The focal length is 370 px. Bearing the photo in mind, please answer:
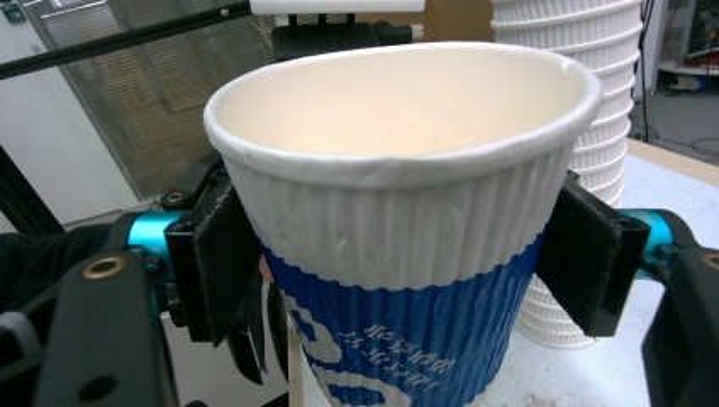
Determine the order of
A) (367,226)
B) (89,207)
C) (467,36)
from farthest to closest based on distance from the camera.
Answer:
(89,207) > (467,36) > (367,226)

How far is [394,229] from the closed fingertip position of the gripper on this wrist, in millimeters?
56

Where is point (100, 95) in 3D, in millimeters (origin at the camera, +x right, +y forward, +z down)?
(-1552, 2192, -641)

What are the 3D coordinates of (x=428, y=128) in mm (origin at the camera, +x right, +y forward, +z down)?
(18, 100, -20)

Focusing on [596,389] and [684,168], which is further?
[684,168]

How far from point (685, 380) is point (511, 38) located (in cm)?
19.7

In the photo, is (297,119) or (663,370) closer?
(663,370)

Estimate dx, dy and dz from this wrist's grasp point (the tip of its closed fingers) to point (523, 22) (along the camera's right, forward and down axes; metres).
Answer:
(0.082, 0.090, -0.106)

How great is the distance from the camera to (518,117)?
0.085 meters

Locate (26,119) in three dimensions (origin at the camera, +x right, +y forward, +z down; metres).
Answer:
(-1.941, 2.130, -0.484)

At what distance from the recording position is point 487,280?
0.066 meters

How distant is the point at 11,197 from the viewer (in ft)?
3.777

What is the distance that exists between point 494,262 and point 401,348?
0.025 m

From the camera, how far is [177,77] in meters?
2.190

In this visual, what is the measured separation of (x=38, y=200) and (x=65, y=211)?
1445 mm

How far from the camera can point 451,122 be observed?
9.7 cm

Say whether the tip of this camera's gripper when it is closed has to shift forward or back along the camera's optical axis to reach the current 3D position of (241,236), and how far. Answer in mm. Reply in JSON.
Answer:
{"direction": "back", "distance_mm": 26}

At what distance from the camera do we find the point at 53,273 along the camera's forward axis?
0.995 feet

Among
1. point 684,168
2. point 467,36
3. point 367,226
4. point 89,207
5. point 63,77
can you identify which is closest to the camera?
point 367,226

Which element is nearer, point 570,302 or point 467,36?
point 570,302

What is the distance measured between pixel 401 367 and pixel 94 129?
2775mm

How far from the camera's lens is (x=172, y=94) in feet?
7.328

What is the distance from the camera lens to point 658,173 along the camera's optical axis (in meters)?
0.479

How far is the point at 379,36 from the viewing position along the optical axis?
0.455 feet

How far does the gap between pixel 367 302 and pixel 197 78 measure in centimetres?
247.6

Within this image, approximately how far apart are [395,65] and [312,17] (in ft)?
0.183

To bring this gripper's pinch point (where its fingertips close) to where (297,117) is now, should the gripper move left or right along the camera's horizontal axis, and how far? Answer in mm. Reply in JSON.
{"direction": "left", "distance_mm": 25}
